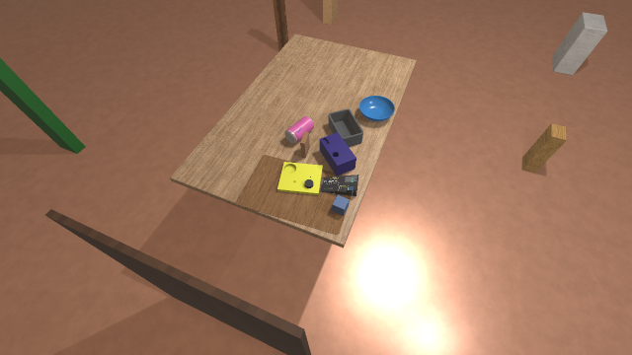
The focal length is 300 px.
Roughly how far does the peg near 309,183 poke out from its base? about 1 cm
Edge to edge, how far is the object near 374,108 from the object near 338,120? about 5 cm
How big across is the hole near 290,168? about 5 cm
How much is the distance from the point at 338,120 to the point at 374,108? about 19 cm
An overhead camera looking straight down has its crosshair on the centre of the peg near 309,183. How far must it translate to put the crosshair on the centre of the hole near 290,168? about 11 cm
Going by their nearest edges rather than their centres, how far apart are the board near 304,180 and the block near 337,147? about 3 cm
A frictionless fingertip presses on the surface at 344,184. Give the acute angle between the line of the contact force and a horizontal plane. about 72 deg
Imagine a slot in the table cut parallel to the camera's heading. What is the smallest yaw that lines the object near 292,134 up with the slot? about 42 deg
